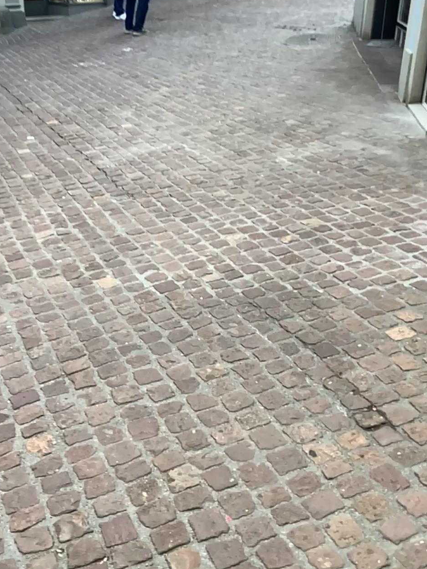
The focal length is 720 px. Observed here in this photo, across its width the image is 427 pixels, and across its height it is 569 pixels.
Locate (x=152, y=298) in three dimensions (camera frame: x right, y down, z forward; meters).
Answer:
(-0.27, 0.06, 3.21)

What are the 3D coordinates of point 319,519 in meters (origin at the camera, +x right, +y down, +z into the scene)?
(0.28, 0.63, 1.95)

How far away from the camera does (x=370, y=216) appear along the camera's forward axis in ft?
12.9

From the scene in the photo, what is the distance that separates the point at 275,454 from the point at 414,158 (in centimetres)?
312

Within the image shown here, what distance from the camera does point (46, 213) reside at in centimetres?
431

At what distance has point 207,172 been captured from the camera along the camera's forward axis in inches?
188

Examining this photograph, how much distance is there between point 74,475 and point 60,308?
1148mm

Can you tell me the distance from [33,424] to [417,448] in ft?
4.09

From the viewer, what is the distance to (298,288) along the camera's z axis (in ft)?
10.5

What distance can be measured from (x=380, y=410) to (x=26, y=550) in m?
1.17

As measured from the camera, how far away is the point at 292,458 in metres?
2.19

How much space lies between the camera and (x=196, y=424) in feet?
7.76

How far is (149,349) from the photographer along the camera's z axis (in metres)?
2.82

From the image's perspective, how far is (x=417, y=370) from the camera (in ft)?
8.44

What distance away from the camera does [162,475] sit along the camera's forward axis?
2.15m

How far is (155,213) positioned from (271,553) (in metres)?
2.61

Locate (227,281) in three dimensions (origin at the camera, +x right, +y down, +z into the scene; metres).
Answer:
(0.06, -0.01, 3.30)
